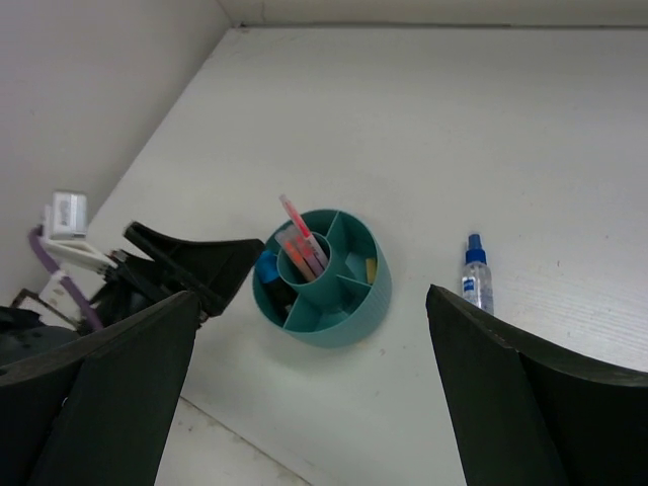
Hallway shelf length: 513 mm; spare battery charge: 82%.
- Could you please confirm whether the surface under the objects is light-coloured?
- Yes, the surface is light-coloured.
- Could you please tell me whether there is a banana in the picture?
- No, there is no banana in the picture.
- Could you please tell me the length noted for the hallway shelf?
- The hallway shelf's noted length is 513 mm.
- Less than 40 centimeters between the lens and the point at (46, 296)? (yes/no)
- no
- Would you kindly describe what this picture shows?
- A teal round organizer with several compartments holding slim items stands on a white surface near a small clear bottle with a blue cap, with dark gripper parts in the foreground.
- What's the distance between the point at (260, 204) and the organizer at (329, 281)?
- ~27 centimeters
